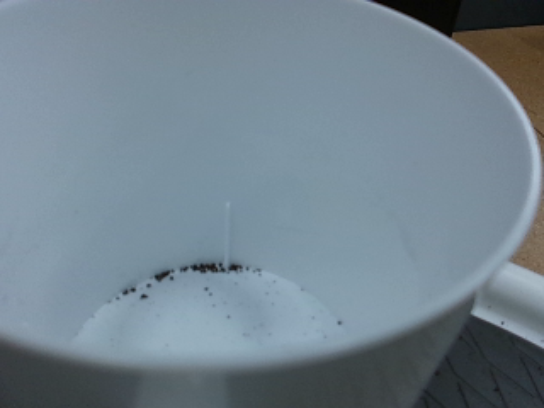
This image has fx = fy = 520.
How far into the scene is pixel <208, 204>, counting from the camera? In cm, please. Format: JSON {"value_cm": 11.6}
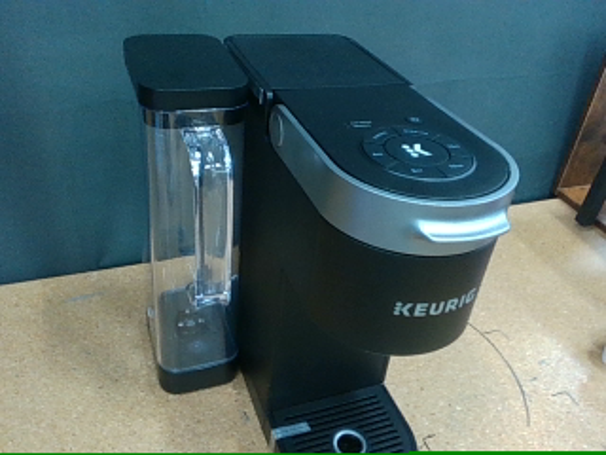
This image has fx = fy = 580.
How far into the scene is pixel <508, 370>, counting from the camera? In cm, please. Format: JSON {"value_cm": 62.7}
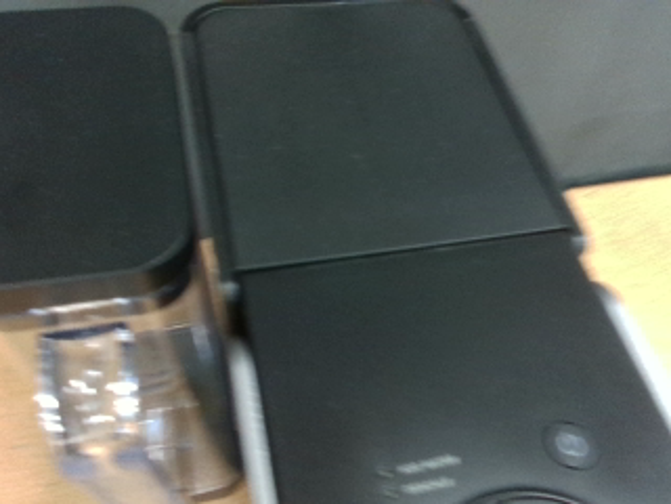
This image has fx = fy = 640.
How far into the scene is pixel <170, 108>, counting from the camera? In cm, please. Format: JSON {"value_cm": 21.9}
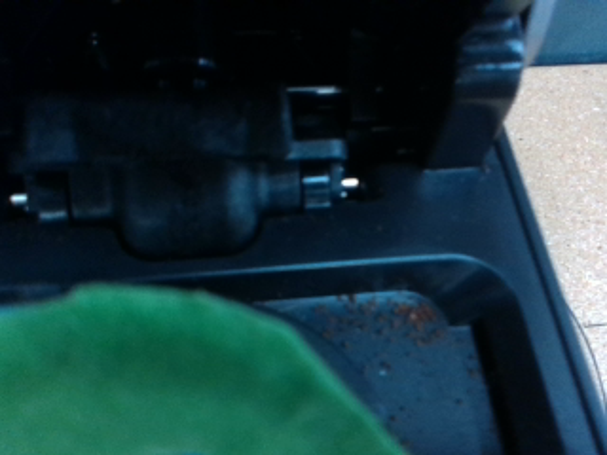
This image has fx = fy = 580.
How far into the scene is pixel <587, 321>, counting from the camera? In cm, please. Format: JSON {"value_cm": 38.8}
